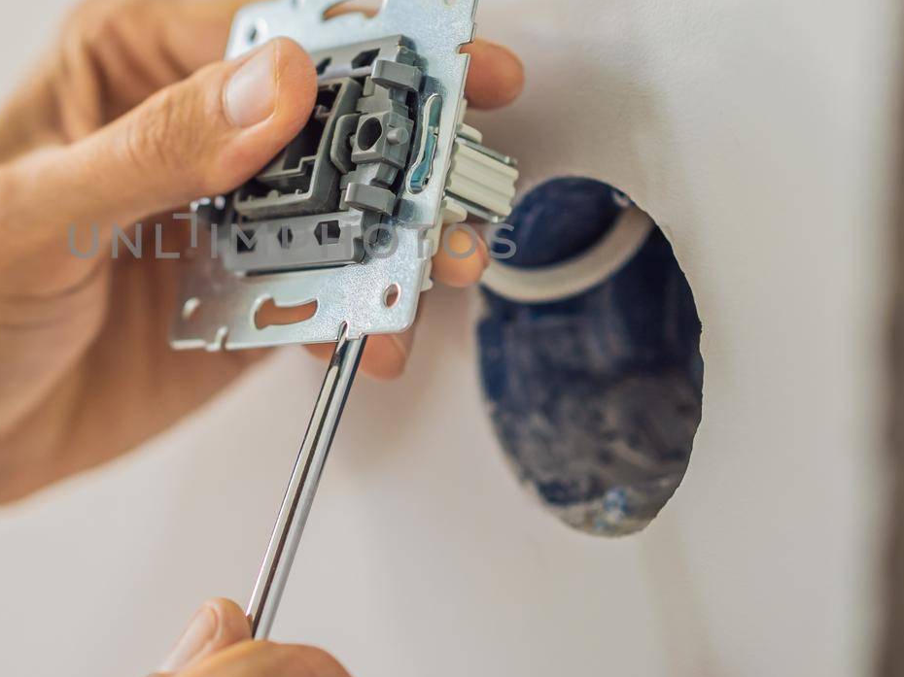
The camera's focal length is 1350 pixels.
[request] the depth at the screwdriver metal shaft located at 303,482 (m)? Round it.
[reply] 0.21 meters.
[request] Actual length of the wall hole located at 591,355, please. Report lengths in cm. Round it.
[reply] 7 centimeters.
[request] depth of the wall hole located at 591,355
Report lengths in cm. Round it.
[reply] 27 centimeters.
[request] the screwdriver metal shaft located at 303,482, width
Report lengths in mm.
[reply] 4 millimeters.
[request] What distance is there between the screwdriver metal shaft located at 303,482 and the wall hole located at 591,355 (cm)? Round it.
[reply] 8 centimeters.
